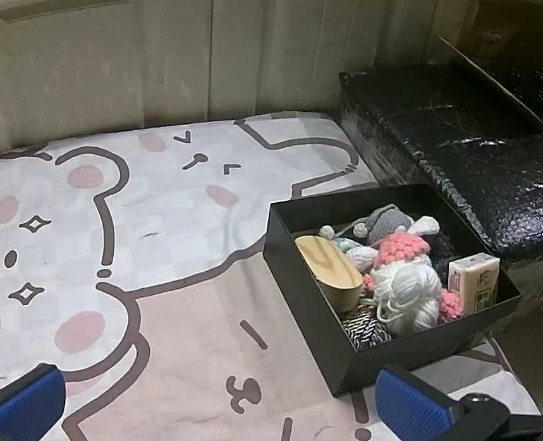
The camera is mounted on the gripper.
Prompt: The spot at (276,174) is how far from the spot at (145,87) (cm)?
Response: 20.4 centimeters

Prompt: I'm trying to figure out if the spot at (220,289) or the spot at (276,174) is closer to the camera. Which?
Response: the spot at (220,289)

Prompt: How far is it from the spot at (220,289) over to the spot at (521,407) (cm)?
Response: 31.6 centimeters

